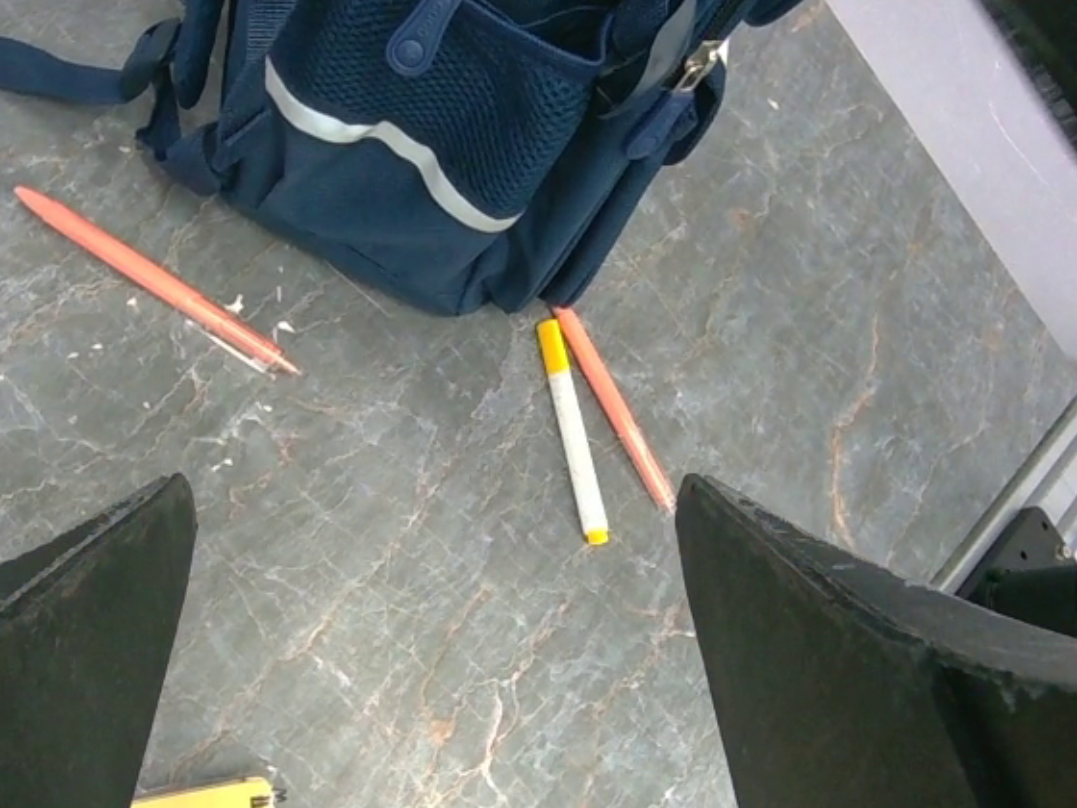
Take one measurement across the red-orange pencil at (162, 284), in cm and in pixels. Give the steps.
Actual span ≈ 14.6 cm
Endpoints: (16, 190), (299, 372)
Apparent span = sqrt((299 - 16)^2 + (372 - 190)^2) = 336 px
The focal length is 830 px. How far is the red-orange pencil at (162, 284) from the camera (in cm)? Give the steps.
Distance = focal length * actual span / apparent span = 830 * 14.6 / 336 = 36.1 cm
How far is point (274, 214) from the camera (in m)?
0.387
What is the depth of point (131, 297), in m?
0.373
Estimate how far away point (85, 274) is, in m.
0.368
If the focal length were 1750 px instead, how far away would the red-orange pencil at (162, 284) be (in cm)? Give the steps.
Distance = focal length * actual span / apparent span = 1750 * 14.6 / 336 = 76.0 cm
